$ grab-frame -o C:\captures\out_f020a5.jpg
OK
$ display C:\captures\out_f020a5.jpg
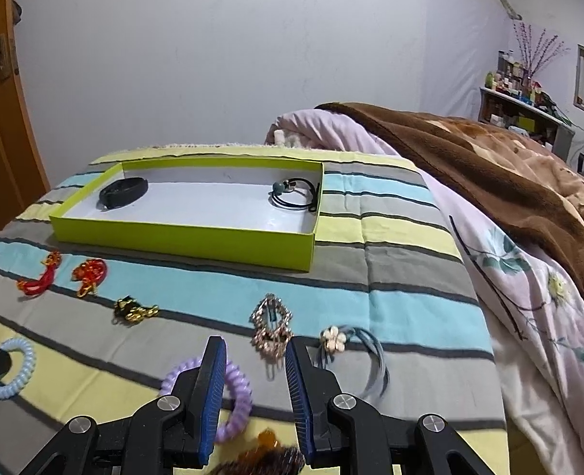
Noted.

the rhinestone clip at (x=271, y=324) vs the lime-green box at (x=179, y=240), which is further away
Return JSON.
{"answer": "lime-green box"}
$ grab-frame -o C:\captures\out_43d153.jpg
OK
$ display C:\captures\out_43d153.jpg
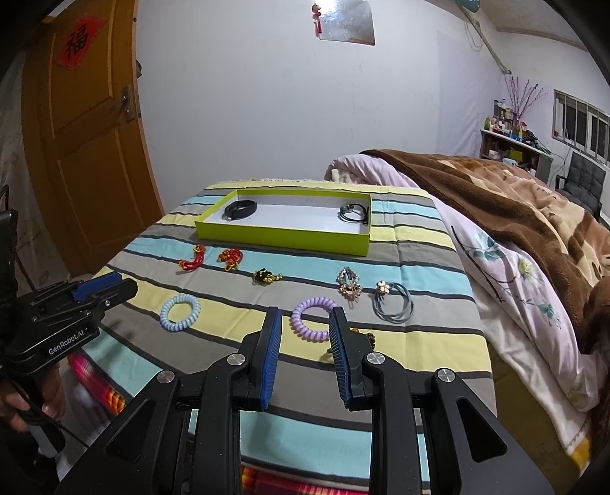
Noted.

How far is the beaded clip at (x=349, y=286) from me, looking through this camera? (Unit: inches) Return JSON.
{"answer_in": 10.4}
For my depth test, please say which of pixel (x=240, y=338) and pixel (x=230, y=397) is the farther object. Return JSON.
{"answer": "pixel (x=240, y=338)"}
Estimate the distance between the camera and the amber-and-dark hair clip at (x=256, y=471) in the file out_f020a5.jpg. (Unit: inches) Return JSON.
{"answer_in": 3.7}
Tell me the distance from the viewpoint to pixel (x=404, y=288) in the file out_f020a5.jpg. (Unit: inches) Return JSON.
{"answer_in": 8.2}
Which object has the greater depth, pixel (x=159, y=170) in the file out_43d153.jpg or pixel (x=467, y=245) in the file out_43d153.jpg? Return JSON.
{"answer": "pixel (x=159, y=170) in the file out_43d153.jpg"}
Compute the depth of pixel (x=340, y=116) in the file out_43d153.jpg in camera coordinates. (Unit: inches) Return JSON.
{"answer_in": 50.9}
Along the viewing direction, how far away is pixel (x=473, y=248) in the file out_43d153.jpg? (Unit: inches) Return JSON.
{"answer_in": 15.2}
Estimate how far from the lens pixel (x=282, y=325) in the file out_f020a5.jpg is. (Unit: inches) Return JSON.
{"answer_in": 7.1}
